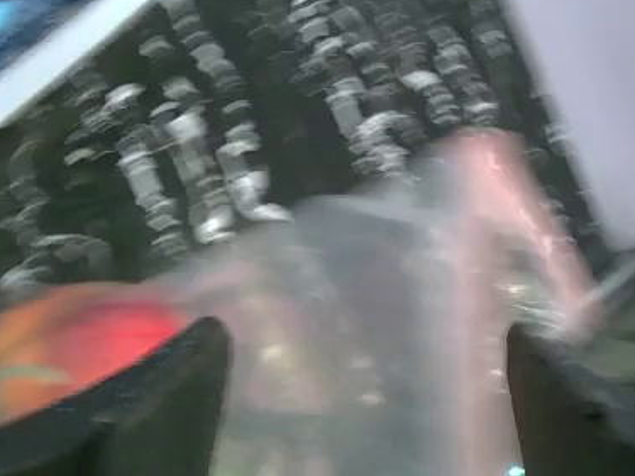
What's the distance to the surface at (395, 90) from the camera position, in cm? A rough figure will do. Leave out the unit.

61

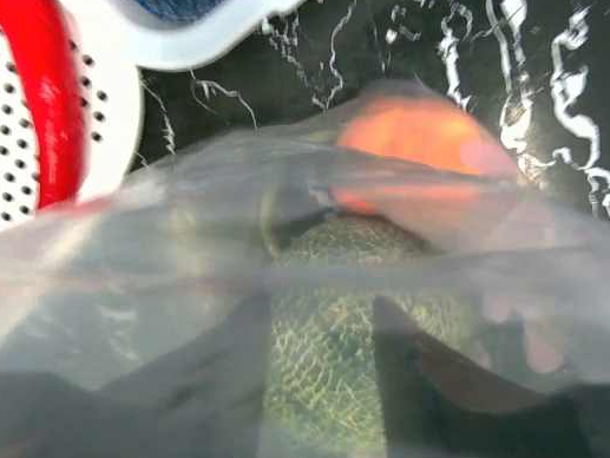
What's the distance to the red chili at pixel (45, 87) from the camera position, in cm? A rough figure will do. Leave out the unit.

26

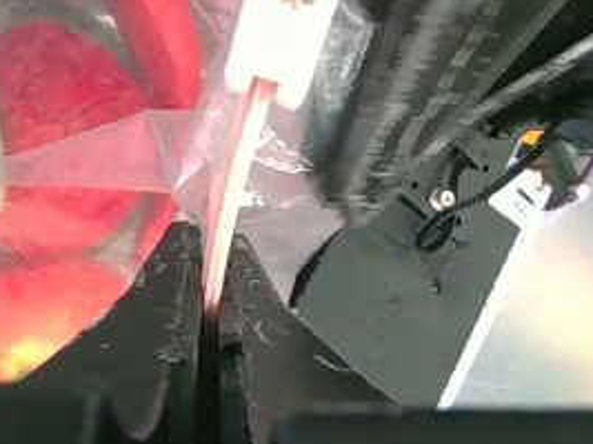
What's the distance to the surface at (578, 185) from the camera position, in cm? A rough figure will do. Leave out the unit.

60

